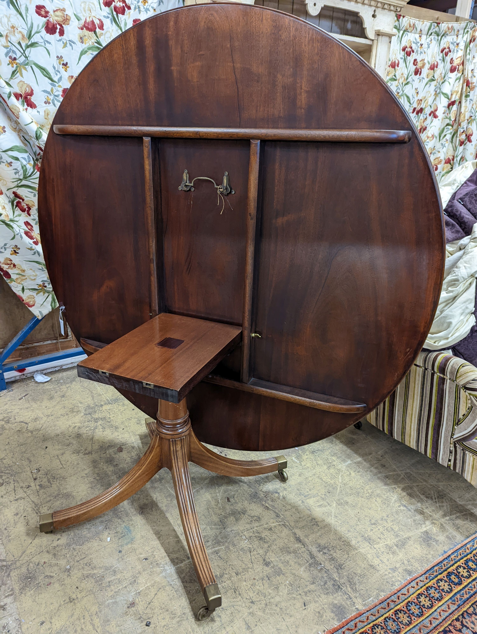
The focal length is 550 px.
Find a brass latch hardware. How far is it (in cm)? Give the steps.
Location: (218, 188)
Endpoints: (182, 181), (234, 191)
Span in the image = sqrt((234 - 182)**2 + (191 - 181)**2) = 53 px
Actual span ~ 16.0 cm
Depth = focal length * actual span / span in the image = 550 * 16.0 / 53 = 166.0 cm
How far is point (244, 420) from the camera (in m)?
1.942
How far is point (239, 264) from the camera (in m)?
1.734
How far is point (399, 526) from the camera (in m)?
2.073
